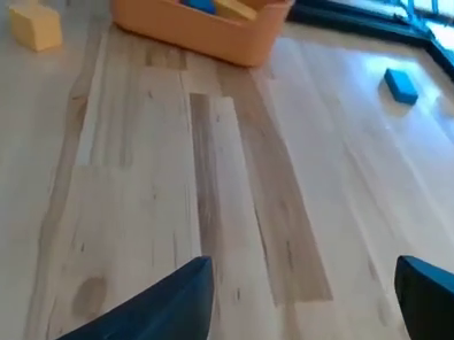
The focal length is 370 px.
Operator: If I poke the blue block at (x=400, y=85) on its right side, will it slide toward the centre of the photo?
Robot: yes
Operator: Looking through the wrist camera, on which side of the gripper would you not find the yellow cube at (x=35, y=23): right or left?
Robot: right
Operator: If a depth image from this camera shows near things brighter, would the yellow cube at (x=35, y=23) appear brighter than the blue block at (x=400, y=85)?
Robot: yes
